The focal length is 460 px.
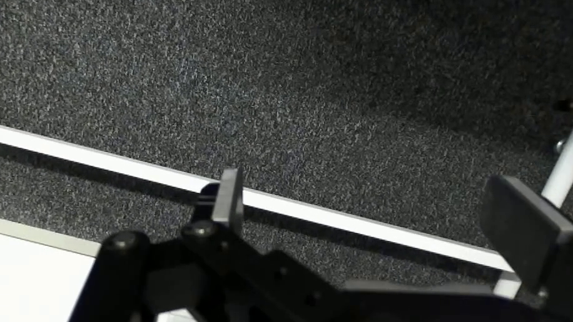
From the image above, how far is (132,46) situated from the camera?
2.970 feet

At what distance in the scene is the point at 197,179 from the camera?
2.485ft

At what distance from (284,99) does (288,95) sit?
1.1 cm

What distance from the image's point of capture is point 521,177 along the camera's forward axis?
3.209ft

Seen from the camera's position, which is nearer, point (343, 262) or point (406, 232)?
point (406, 232)

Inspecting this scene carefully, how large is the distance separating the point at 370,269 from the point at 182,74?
58.7 cm

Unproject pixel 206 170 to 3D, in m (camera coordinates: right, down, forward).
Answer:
(-0.174, 0.020, 0.971)

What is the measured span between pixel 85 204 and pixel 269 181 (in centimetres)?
41.6

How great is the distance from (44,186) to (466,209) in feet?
3.015

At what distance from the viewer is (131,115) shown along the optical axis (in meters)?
0.943

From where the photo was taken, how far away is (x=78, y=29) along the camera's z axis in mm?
895

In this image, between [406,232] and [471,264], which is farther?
[471,264]

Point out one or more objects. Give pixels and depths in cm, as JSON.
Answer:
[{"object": "white stand crossbar", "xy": [109, 160], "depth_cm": 75.3}]

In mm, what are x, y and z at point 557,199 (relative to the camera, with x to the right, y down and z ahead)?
(506, 73, 887)

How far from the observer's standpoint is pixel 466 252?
31.15 inches

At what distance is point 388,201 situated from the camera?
3.228 feet

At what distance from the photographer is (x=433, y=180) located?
38.33 inches
